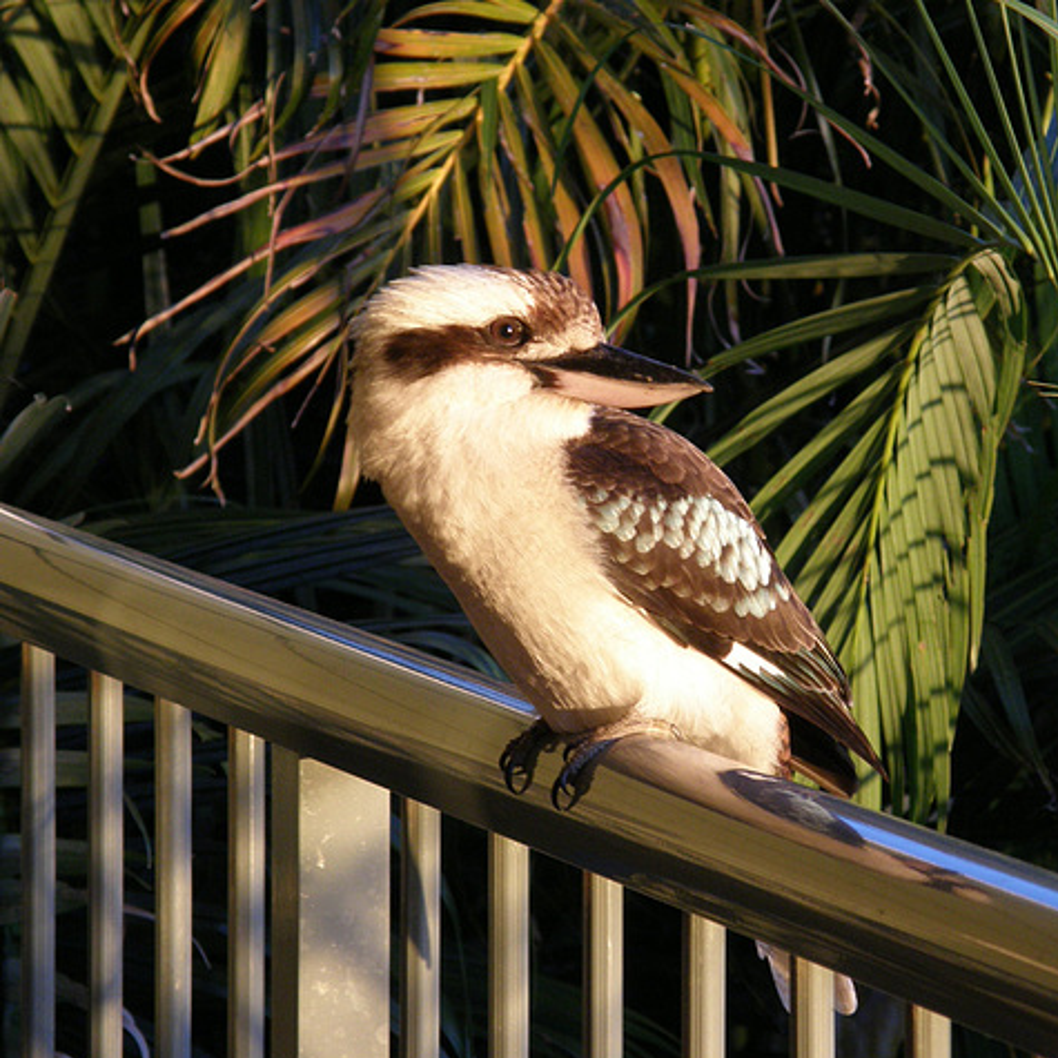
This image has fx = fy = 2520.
estimated depth of the bird near 589,533 ... 42.7 inches
